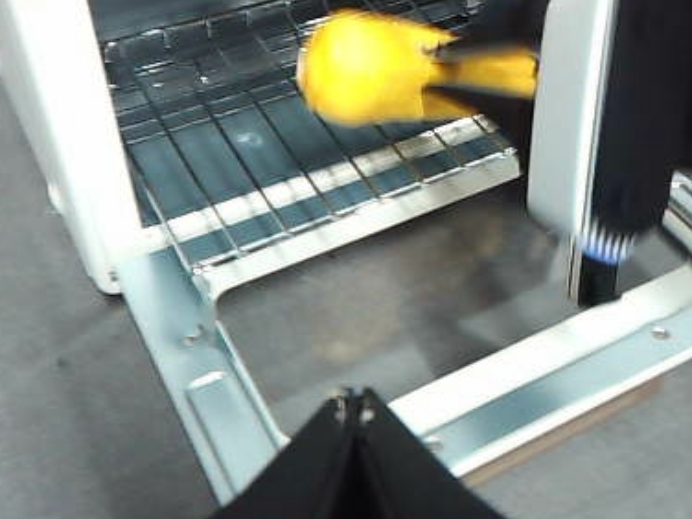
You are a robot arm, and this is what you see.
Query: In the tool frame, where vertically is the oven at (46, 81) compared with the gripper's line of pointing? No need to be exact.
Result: 22 mm up
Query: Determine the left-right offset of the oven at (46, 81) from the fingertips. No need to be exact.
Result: 110 mm left
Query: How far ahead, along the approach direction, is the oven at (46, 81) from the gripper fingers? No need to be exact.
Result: 195 mm
